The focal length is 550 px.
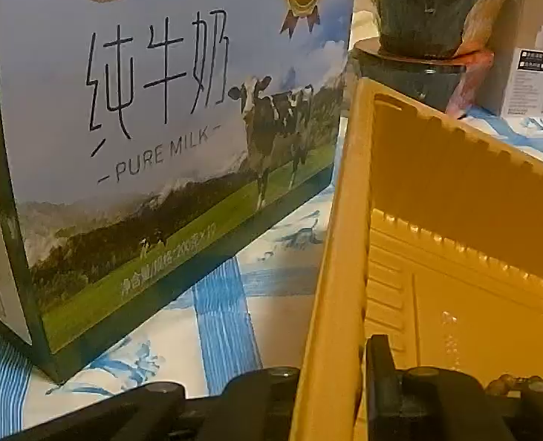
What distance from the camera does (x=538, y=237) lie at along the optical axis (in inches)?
12.58

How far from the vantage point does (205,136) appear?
283 mm

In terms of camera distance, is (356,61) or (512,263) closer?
(512,263)

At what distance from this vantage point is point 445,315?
0.267 m

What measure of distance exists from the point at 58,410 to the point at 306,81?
245mm

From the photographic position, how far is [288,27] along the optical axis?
31.0cm

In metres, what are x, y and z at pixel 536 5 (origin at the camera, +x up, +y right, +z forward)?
(0.260, 0.310, 0.572)

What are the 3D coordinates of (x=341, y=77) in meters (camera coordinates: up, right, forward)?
(0.103, 0.049, 0.389)

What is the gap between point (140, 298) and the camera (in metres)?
0.280

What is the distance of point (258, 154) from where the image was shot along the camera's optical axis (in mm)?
332

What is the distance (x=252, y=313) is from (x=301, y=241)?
0.258 feet

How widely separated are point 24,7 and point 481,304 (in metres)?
0.262

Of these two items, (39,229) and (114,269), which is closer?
(39,229)

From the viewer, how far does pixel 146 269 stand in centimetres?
27.7

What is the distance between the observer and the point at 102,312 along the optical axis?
0.847ft

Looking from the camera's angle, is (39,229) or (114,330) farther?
(114,330)

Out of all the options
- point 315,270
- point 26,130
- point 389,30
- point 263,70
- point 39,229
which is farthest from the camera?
point 389,30

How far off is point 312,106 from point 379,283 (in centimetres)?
14.7

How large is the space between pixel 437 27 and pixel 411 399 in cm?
49.2

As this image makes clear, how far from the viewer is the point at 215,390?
250 millimetres

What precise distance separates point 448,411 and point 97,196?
18.7 cm

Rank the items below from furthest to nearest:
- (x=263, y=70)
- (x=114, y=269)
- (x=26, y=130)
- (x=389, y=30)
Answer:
(x=389, y=30) > (x=263, y=70) > (x=114, y=269) > (x=26, y=130)

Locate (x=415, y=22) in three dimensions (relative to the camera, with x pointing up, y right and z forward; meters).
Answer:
(0.199, 0.140, 0.517)
